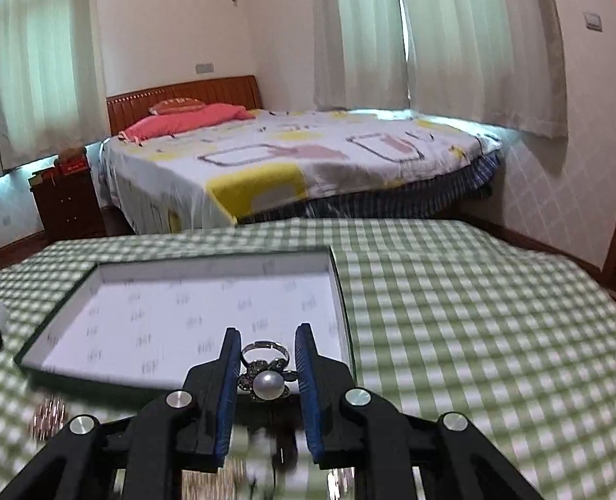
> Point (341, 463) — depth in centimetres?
6.6cm
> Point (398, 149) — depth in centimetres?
103.9cm
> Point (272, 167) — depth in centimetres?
67.9cm
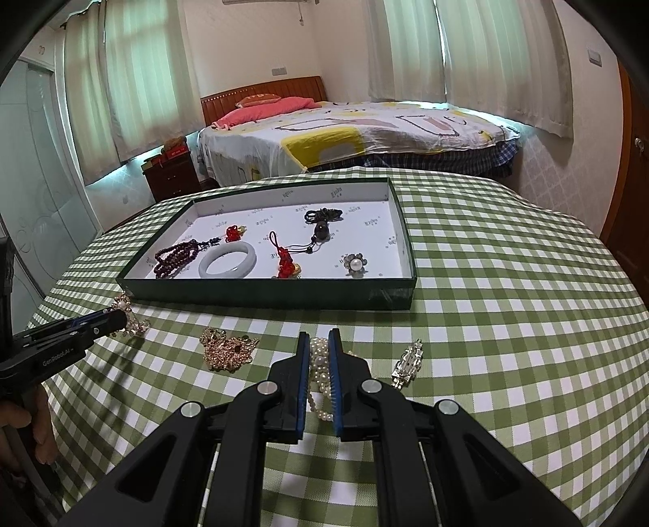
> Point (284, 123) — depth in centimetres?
82.1cm
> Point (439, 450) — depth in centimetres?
5.0cm
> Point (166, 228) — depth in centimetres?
32.8cm
